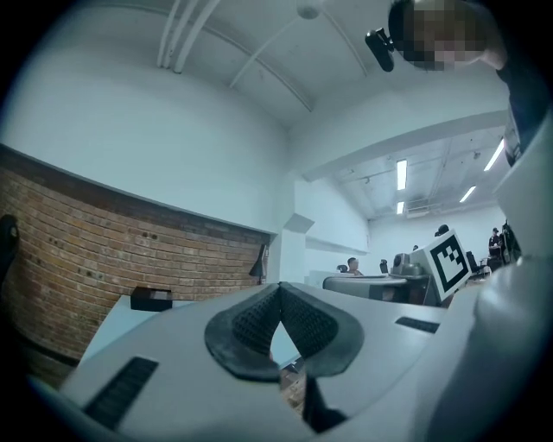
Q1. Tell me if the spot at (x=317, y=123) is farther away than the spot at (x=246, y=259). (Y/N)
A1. Y.

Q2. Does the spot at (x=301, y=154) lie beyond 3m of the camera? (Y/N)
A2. N.

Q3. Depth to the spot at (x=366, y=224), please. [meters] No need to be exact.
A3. 4.9

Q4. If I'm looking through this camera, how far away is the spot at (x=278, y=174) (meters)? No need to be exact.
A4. 1.6

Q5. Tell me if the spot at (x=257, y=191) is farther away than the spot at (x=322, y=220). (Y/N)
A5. N.

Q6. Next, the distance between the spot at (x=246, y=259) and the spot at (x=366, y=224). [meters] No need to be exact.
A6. 5.5

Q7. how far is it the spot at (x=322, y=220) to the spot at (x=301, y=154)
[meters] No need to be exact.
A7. 1.1

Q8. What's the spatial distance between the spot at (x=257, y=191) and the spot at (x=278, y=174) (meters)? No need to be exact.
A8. 0.4

